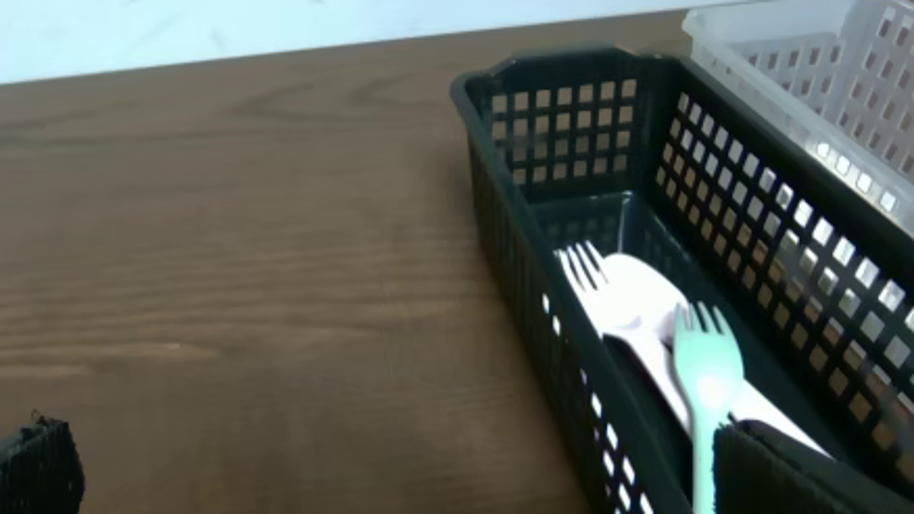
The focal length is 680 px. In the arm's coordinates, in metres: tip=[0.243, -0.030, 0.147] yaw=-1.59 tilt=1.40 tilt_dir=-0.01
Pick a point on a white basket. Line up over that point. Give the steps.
White basket: at (906, 99)
Where the gripper would land: below the image
Gap right in the image ≈ 0.285 m
Gap up in the image ≈ 0.282 m
Image right, in the arm's axes = (cos(yaw), sin(yaw)) = (cos(-1.59), sin(-1.59)) = (-0.019, -1.000)
Image up, in the arm's axes = (-sin(yaw), cos(yaw)) = (1.000, -0.019)
Move = gap right * image right + gap up * image up = 0.285 * (-0.019, -1.000) + 0.282 * (1.000, -0.019) = (0.277, -0.290) m
New position = tip + move = (0.243, -0.030) + (0.277, -0.290) = (0.520, -0.320) m
Distance to move = sqrt(0.277^2 + (-0.290)^2) = 0.401 m
Lined up before the move (within 0.02 m)? 0.401 >= 0.02, so no
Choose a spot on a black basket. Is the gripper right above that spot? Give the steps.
Black basket: at (627, 159)
Where the gripper would land: below the image
Gap right in the image ≈ 0.133 m
Gap up in the image ≈ 0.277 m
Image right, in the arm's axes = (cos(yaw), sin(yaw)) = (cos(-1.59), sin(-1.59)) = (-0.019, -1.000)
Image up, in the arm's axes = (-sin(yaw), cos(yaw)) = (1.000, -0.019)
Move = gap right * image right + gap up * image up = 0.133 * (-0.019, -1.000) + 0.277 * (1.000, -0.019) = (0.274, -0.138) m
New position = tip + move = (0.243, -0.030) + (0.274, -0.138) = (0.517, -0.168) m
Distance to move = sqrt(0.274^2 + (-0.138)^2) = 0.307 m
Lined up (within 0.02 m)? 0.307 >= 0.02, so no
